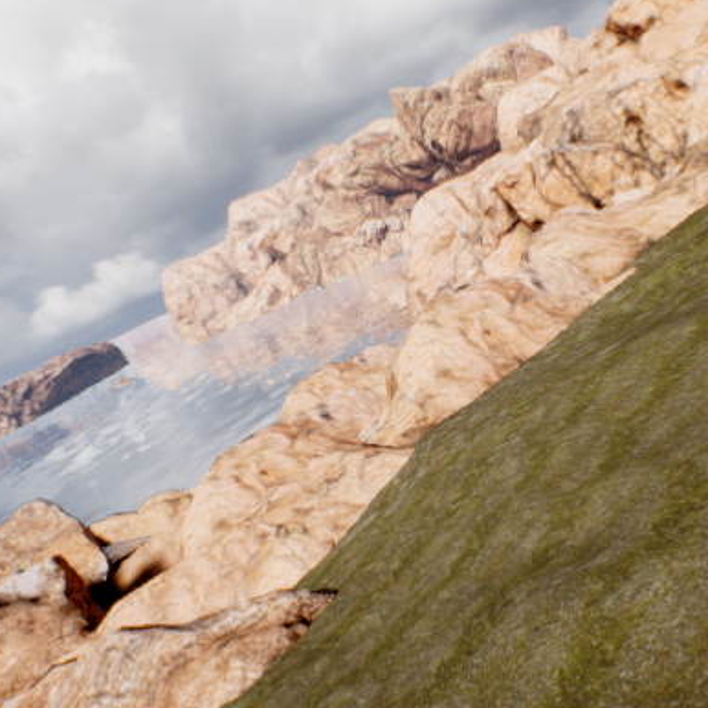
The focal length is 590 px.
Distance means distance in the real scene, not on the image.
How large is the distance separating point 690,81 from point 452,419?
55.8m

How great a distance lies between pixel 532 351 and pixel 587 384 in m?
15.2

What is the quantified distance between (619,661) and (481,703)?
7.52 feet

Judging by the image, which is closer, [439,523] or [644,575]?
[644,575]

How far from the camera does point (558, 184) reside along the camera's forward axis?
6737cm

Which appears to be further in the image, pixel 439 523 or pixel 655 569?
pixel 439 523

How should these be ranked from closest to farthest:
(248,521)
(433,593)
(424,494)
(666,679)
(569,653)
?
(666,679), (569,653), (433,593), (424,494), (248,521)

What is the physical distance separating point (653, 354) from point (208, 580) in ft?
66.7

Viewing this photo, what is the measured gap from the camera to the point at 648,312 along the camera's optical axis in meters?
23.9

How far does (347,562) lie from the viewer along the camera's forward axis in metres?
21.2

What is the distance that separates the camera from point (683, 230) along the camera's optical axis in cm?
3671

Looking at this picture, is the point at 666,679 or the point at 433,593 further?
the point at 433,593

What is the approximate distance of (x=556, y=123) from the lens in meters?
67.6

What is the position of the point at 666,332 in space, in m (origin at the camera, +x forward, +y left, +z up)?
(17.45, -9.81, 0.63)

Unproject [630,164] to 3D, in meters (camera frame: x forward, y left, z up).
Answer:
(62.47, -30.37, 20.61)

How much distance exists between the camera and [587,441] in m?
14.9

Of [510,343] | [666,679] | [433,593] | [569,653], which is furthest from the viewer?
[510,343]

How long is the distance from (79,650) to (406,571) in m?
18.5

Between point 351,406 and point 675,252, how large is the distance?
75.5 feet

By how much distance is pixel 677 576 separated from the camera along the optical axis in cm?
726

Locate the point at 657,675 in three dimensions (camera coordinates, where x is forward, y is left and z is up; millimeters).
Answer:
(6017, -3382, -3587)

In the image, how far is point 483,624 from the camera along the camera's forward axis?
10255 mm

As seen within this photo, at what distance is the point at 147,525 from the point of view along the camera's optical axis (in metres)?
63.0
